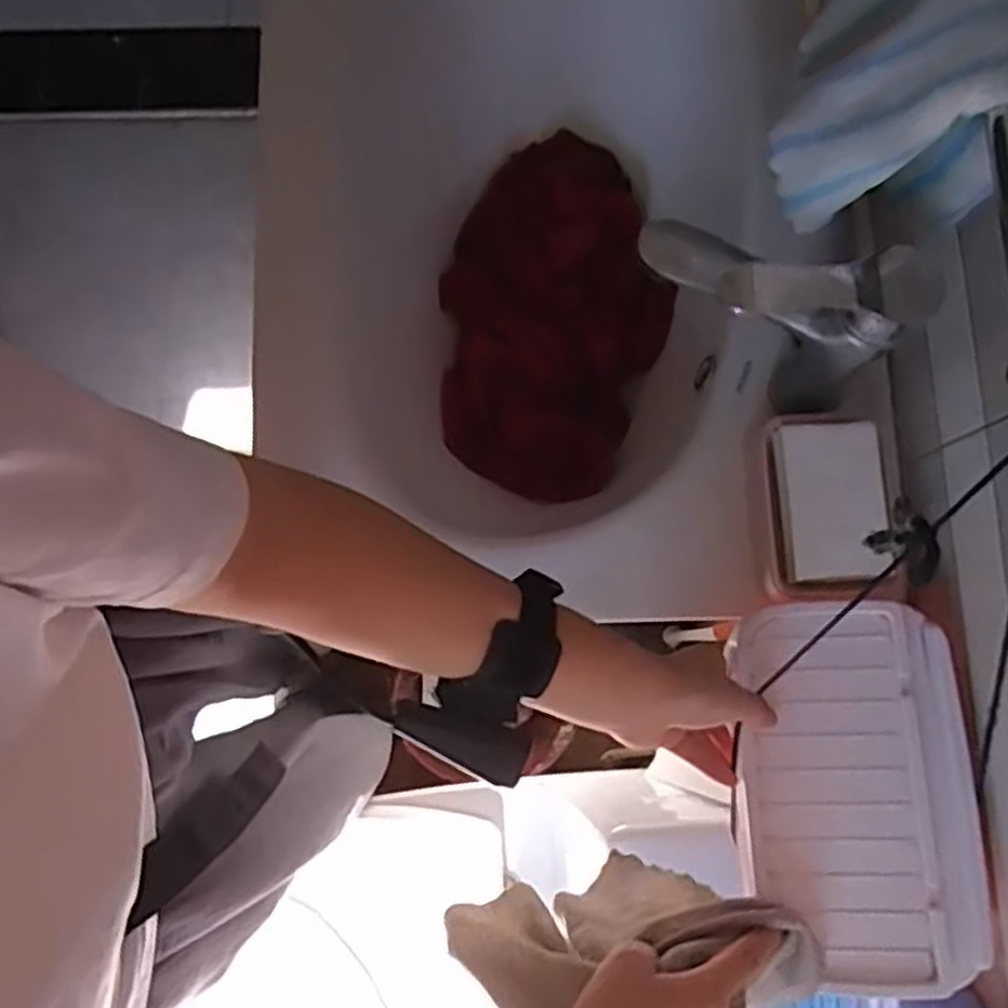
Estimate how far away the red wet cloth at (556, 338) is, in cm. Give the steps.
Edges: (612, 152), (482, 478)
Physical span: about 31.3 cm
Apparent span = sqrt((612 - 482)^2 + (478 - 152)^2) = 351 px
Focal length: about 800 px
Distance = focal length * physical span / apparent span = 800 * 31.3 / 351 = 71.3 cm
